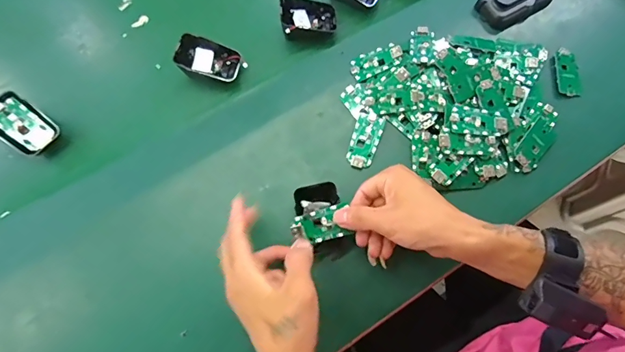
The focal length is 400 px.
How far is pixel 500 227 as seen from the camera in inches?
13.50

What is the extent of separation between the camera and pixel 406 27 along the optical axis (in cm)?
49.2

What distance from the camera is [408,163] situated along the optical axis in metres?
0.440

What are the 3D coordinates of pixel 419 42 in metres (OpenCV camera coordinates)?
(0.131, -0.163, 0.465)

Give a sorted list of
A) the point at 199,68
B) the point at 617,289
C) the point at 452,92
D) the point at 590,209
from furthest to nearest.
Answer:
the point at 590,209
the point at 199,68
the point at 452,92
the point at 617,289

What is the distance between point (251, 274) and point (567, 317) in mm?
264

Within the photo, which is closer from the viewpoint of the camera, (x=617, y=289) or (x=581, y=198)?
(x=617, y=289)

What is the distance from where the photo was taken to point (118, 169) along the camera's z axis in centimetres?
49.1

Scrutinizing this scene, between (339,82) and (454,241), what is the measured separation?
0.773 ft

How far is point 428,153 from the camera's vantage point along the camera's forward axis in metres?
0.435

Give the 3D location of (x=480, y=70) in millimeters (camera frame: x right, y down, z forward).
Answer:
(197, -123, 436)

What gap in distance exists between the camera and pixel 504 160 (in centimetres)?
43.4

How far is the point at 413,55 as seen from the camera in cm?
45.2

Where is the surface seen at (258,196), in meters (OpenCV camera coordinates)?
(-0.055, 0.021, 0.449)

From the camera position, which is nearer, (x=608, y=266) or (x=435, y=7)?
(x=608, y=266)

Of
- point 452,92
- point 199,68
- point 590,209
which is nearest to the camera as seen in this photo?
point 452,92

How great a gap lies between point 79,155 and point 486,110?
47.2cm

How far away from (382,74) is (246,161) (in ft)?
0.610

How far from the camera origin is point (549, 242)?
33.9cm

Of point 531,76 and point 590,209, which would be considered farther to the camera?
point 590,209

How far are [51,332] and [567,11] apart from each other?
0.697 metres

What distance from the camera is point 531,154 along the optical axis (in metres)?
0.426

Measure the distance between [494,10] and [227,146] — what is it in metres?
0.369
